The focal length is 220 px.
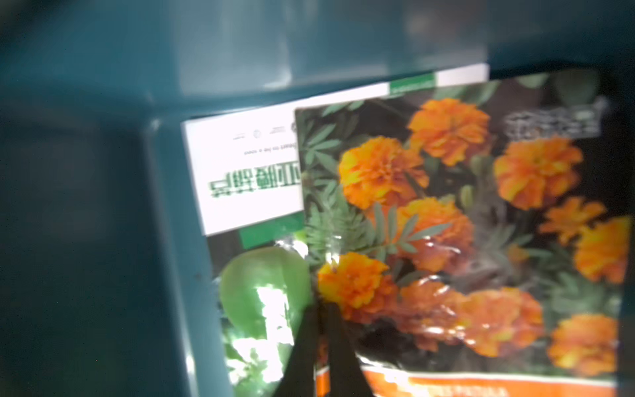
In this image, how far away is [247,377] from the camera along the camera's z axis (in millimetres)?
103

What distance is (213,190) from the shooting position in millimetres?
99

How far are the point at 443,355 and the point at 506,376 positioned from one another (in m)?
0.024

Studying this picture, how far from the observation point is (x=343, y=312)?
9.4 cm

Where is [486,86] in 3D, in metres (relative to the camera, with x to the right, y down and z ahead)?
(0.064, -0.039, 0.084)

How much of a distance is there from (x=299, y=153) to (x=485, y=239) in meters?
0.080

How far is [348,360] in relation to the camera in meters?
0.065

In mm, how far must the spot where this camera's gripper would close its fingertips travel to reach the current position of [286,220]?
43

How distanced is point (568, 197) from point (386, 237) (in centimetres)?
6.7

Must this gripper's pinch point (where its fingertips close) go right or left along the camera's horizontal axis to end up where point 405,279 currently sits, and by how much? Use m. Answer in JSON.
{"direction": "right", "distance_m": 0.035}

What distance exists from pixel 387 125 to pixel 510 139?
0.149 feet

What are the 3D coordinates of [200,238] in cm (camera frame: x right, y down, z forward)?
(-5.4, 1.8, 10.2)

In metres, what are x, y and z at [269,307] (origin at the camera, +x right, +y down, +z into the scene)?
(-0.021, 0.046, 0.098)

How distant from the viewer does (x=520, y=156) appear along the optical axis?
8.4 cm

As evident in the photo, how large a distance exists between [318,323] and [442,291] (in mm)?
51

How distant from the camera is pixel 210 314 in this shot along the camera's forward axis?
0.104 m

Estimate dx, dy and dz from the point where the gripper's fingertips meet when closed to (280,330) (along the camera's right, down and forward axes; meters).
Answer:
(-0.017, 0.005, 0.003)

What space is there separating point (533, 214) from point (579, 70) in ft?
0.165

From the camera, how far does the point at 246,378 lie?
0.103 meters

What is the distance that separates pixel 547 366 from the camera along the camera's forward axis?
3.36 inches

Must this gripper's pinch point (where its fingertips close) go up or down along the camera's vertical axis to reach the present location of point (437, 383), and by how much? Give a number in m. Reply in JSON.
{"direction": "down", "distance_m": 0.021}

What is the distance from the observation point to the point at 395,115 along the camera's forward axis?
3.50 inches
